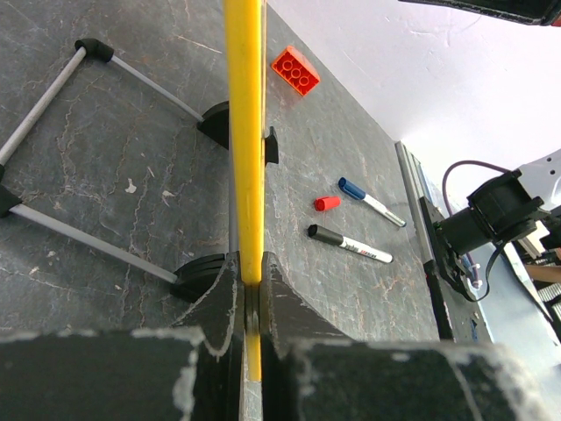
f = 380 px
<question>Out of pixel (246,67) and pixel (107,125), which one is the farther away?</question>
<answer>Pixel (107,125).</answer>
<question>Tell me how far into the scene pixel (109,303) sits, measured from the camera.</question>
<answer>17.0 centimetres.</answer>
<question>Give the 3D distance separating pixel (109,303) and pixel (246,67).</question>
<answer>14.5 centimetres.</answer>
